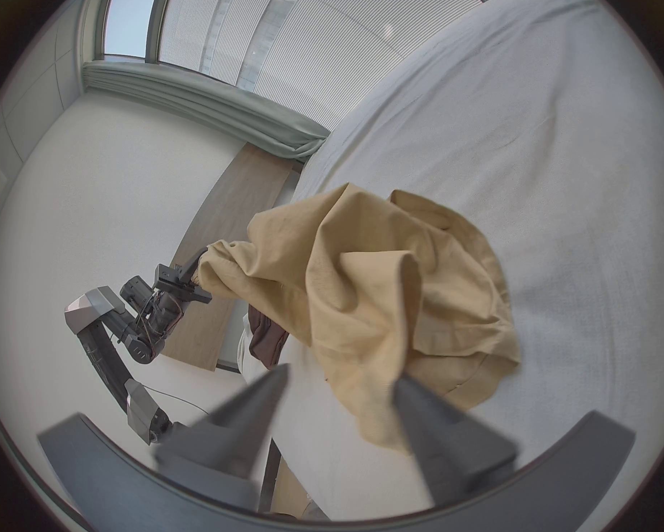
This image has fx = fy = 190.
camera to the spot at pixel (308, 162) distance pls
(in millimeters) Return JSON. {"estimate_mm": 1204}
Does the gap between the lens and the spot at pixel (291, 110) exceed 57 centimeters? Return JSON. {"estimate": true}
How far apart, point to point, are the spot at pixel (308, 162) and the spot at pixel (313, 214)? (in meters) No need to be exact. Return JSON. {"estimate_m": 1.25}
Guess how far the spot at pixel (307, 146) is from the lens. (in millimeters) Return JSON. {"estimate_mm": 1144}
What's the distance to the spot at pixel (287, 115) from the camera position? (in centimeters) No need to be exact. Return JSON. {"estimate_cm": 100}
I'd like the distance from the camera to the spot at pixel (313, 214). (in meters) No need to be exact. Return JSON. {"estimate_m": 0.17}
